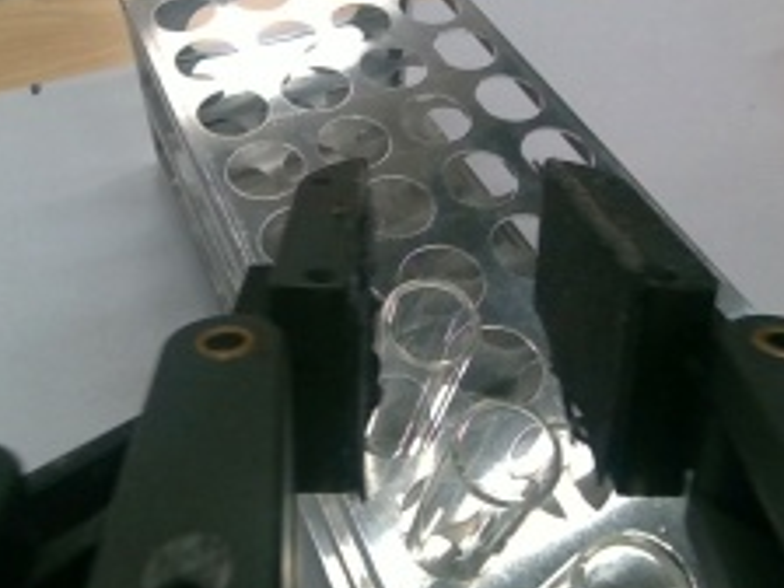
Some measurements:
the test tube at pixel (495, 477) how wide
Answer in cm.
1.7 centimetres
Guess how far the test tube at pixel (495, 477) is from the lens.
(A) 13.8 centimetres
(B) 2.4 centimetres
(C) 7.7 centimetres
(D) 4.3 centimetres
A
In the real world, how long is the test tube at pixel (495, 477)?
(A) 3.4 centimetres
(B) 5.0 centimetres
A
